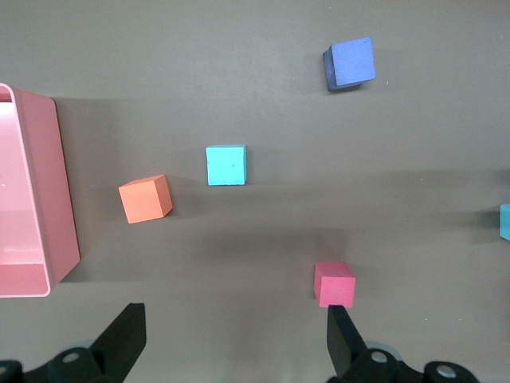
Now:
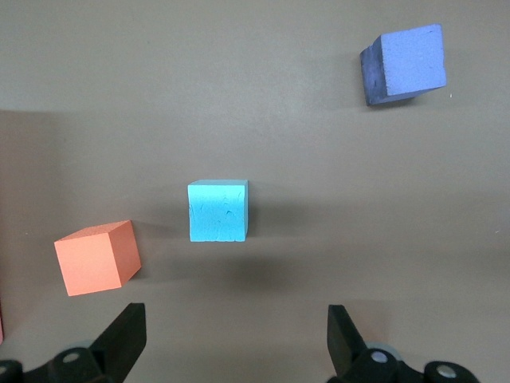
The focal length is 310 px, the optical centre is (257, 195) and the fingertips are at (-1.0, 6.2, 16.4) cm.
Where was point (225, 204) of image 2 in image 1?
[231, 160]
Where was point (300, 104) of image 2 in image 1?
[281, 90]
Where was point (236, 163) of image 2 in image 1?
[237, 133]
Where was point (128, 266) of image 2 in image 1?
[166, 205]
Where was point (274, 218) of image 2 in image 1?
[264, 170]
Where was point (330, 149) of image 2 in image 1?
[302, 122]
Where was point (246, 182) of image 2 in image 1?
[244, 146]
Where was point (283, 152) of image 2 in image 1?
[270, 125]
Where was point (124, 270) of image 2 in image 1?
[164, 206]
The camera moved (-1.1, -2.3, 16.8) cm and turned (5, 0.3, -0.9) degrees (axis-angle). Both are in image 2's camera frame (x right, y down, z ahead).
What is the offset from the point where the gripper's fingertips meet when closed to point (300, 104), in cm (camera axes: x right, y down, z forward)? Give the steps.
In image 1: (281, 90)
Lens distortion: small
Corrected for the turn = (281, 90) rotated by (-5, -0.3, 0.9) degrees = (280, 120)
Parallax in x = 280 - 300 = -20 px
Pixels from centre = 280 - 257 = 23 px
Depth = (focal length × move right - pixels from centre × move ahead) / parallax = (310 × (-1.1) - 23 × 16.8) / (-20) = (-341 - 386.4) / (-20) = -727.4 / (-20) = 36.4 cm
Right of the camera = (x - centre x) × depth / focal length = (300 - 257) × 36.4 / 310 = 5.0 cm
Down from the camera = (y - centre y) × depth / focal length = (104 - 195) × 36.4 / 310 = -10.7 cm
Offset = (right, down, depth) - fingertips = (5.0, -10.7, 36.4) - (-1.0, 6.2, 16.4) = (6.0, -16.9, 20.0) cm
If I closed now, would that point be between the fingertips? no
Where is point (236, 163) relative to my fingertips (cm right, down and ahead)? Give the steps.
In image 1: (237, 133)
Lens distortion: small
Corrected for the turn = (237, 133) rotated by (-5, -0.3, 0.9) degrees = (236, 160)
Parallax in y = 160 - 163 = -3 px, too small to triangulate
Depth by eye ≈ 37.0 cm
Right of the camera = (x - centre x) × depth / focal length = (236 - 257) × 37.0 / 310 = -2.5 cm
Down from the camera = (y - centre y) × depth / focal length = (163 - 195) × 37.0 / 310 = -3.8 cm
Offset = (right, down, depth) - fingertips = (-2.5, -3.8, 37.0) - (-1.0, 6.2, 16.4) = (-1.5, -10.0, 20.6) cm
If I closed now, would that point be between the fingertips? no
